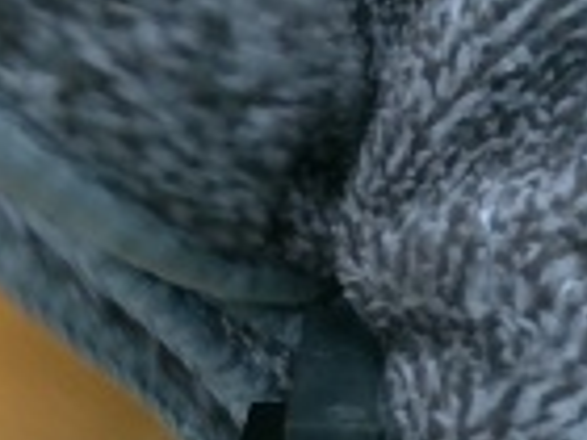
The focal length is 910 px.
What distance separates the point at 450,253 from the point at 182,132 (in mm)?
28

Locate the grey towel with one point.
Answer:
(371, 64)

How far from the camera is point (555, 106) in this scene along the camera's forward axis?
0.252 feet

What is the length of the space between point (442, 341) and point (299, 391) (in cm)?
1.3

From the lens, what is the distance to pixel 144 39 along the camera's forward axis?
8.4 centimetres

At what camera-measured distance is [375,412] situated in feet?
0.25

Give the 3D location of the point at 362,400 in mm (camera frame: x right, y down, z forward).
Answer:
(6, 16, 79)

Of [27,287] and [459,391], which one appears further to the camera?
[27,287]

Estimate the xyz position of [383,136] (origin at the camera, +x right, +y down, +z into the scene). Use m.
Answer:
(0.008, -0.007, 0.081)

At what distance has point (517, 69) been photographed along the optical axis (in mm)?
76

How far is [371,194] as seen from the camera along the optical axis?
8.2 cm

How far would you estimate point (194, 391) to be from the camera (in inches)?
4.37

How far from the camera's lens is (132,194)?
0.09 meters

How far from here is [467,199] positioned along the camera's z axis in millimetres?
76
